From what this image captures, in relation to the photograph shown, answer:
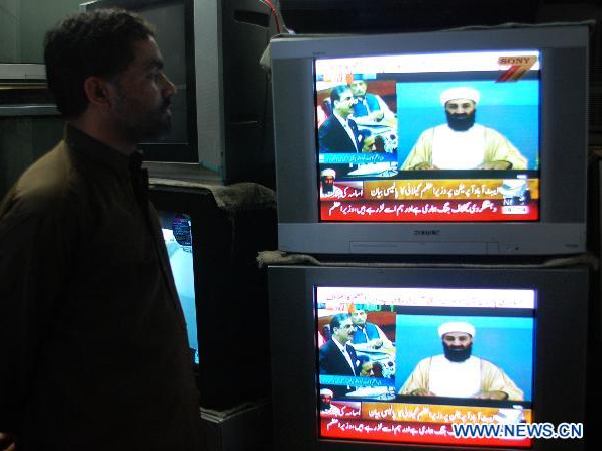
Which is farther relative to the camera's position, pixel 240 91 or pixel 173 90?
pixel 240 91

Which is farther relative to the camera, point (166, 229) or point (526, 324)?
point (166, 229)

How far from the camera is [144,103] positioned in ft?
5.09

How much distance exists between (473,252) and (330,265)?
13.9 inches

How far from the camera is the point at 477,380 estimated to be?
181cm

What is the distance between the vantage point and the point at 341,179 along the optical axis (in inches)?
72.8

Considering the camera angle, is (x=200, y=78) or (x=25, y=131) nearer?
(x=200, y=78)

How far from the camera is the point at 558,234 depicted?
1785 mm

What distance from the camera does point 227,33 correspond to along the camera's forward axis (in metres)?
1.97

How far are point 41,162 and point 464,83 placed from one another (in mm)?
965

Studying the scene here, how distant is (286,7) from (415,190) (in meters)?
0.57

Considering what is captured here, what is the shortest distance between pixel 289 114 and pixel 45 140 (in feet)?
4.54

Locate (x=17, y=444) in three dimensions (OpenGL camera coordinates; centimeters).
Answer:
(-56, -43, -146)

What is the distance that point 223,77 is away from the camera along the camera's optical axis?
6.48 feet

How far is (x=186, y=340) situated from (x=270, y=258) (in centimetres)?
38

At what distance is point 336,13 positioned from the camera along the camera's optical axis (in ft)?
6.21

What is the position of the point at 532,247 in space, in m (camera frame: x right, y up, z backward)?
(0.56, -0.05, -1.80)

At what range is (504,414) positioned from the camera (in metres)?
1.81

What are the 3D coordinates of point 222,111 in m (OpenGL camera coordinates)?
(-0.21, 0.30, -1.99)

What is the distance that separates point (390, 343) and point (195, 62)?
35.9 inches

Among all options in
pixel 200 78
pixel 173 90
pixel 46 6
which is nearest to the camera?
pixel 173 90

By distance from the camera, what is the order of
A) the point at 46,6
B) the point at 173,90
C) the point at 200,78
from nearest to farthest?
the point at 173,90 < the point at 200,78 < the point at 46,6

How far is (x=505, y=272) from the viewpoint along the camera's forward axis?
5.80 ft
